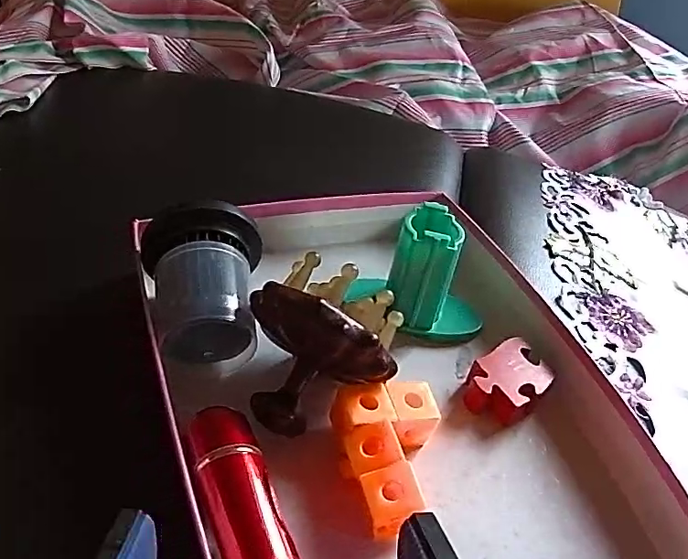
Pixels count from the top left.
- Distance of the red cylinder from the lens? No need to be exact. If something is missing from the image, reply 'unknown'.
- roughly 17 cm
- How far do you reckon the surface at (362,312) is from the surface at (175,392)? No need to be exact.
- roughly 9 cm
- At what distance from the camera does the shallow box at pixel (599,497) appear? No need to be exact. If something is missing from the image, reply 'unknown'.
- roughly 22 cm
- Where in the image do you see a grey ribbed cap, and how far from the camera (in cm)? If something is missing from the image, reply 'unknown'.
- (207,287), 23 cm
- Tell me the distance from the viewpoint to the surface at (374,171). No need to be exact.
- roughly 43 cm
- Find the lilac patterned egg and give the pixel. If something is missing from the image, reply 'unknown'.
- unknown
